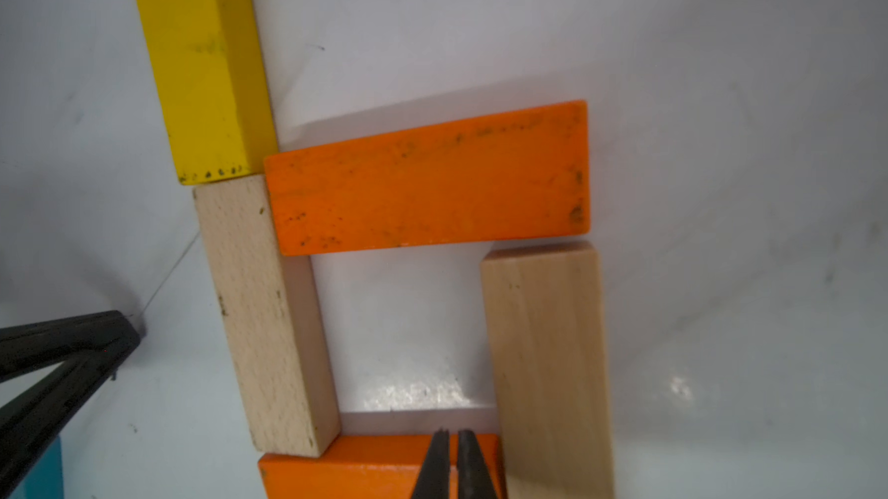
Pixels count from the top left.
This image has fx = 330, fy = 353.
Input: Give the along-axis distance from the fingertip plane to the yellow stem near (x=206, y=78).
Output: Around 4.7 cm
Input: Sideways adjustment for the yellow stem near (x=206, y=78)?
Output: 7.3 cm to the left
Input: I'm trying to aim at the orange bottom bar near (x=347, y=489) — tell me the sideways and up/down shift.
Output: 3.7 cm to the left / 2.9 cm down
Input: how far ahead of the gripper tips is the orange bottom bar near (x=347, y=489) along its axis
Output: Around 0.8 cm
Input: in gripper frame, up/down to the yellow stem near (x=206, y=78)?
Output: 9.0 cm up
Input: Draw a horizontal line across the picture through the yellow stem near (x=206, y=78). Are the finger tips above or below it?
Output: Below
